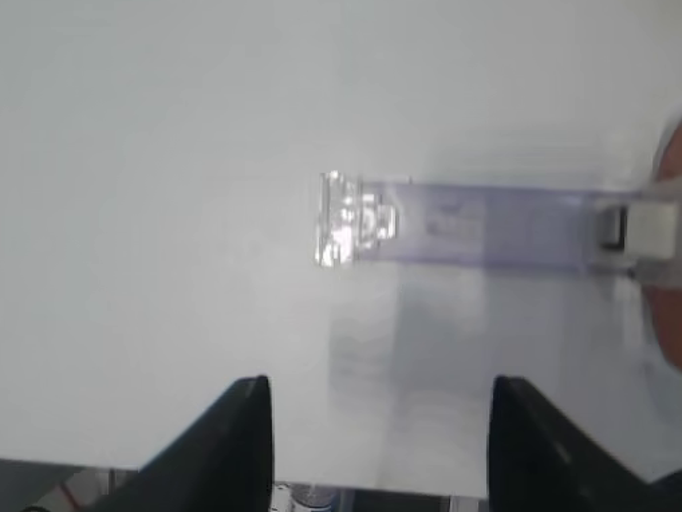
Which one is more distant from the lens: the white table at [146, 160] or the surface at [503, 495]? white table at [146, 160]
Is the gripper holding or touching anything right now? No, the gripper's fingers are open and nothing is between their tips.
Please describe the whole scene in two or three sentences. A long, narrow, clear plastic object with a slight purple tint is over a plain white surface, with a shiny clear piece at its left end. Something reddish-brown is partly visible at the right edge, next to a pale block-like part. Two dark gripper fingers come in from the bottom, and some clutter shows past the near edge of the surface.
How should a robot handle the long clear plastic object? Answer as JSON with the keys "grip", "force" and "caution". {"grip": "pinch it across its narrow width", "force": "gentle", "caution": "the clear plastic may be slippery or crack if squeezed hard"}
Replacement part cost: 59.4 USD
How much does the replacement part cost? The replacement part costs 59.4 USD.
